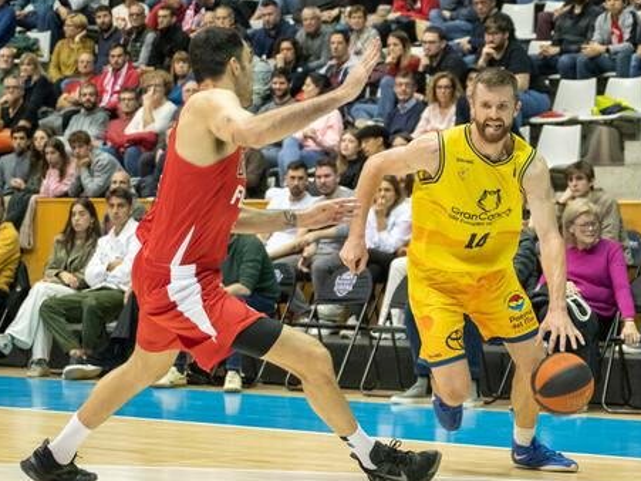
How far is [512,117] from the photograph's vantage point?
17.5 feet

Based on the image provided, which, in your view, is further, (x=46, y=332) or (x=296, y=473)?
(x=46, y=332)

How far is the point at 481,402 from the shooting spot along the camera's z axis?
8479mm

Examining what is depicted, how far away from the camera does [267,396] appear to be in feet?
30.1

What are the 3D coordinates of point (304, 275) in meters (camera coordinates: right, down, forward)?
(-0.13, 0.28, 10.33)

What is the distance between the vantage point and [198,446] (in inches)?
243

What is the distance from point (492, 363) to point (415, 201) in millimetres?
3685

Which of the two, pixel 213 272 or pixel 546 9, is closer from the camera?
pixel 213 272

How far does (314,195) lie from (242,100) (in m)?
6.08

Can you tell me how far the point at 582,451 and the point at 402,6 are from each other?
8.17m

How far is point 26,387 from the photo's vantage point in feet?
31.2

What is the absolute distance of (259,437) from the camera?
6.61m

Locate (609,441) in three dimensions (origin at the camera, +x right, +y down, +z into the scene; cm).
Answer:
(154, 107, 670)

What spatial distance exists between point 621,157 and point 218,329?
303 inches

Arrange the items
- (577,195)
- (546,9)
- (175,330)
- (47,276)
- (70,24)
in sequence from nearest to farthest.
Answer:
(175,330)
(577,195)
(47,276)
(546,9)
(70,24)

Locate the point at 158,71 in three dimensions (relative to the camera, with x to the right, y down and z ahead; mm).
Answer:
(-1660, -1726, 13012)

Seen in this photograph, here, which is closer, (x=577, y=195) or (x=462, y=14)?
(x=577, y=195)

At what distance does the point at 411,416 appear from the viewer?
7868 mm

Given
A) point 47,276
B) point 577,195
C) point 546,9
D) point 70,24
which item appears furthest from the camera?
point 70,24

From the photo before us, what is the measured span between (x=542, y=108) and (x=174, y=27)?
475 cm

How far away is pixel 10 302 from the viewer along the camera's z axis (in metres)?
11.2

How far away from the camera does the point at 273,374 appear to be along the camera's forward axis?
10.3m

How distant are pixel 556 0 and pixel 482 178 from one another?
27.5 ft
